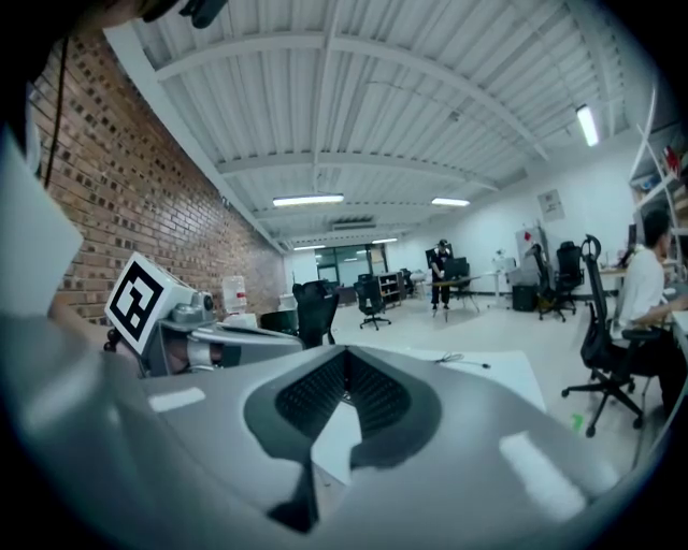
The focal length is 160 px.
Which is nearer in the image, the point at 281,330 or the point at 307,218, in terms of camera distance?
the point at 281,330

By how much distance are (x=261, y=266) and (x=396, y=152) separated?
11.214 ft

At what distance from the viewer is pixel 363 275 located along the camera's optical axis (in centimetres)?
314.3

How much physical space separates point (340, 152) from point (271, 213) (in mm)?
2155

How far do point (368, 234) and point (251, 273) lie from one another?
3386 millimetres

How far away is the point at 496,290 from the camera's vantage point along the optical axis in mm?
2548

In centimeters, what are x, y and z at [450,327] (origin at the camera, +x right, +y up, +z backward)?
(174.0, -96.9, -236.5)

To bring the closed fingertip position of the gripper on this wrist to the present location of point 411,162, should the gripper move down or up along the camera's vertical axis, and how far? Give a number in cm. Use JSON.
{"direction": "up", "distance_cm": 181.4}

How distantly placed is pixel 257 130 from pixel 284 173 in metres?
0.902

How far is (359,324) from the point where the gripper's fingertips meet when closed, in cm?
347.6

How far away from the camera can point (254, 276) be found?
281.2 centimetres

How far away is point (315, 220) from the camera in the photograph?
4.238 meters

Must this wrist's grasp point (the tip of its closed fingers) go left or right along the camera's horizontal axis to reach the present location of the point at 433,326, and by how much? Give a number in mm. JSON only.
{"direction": "right", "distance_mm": 1541}

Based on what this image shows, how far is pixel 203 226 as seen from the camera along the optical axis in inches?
52.90

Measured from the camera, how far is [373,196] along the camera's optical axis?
139.47 inches

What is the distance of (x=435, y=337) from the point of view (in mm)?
2138

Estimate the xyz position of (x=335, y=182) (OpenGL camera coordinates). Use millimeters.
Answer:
(-206, 1622, -2794)

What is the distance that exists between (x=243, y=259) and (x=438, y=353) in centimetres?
282.2

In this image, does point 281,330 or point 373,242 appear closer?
point 281,330

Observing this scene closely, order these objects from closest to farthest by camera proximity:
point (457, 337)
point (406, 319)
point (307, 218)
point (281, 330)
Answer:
point (457, 337) < point (281, 330) < point (406, 319) < point (307, 218)

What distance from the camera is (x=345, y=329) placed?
326.1 cm

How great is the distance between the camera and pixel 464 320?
2466mm

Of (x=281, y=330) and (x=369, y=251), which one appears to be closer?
(x=281, y=330)

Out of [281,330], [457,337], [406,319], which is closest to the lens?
[457,337]

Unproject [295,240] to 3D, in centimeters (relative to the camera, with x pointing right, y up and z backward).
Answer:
(-149.1, 84.3, -449.4)

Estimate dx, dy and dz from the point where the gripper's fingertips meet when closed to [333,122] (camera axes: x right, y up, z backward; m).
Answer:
(-0.149, 1.771, -1.410)

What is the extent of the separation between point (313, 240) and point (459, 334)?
413.1 centimetres
